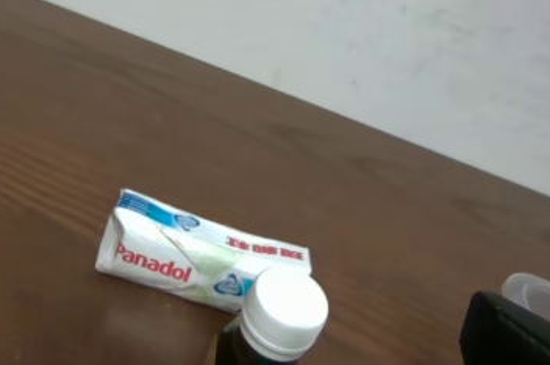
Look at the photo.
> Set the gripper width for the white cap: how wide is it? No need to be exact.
About 1 inch
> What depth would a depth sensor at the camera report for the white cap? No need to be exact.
About 7 inches
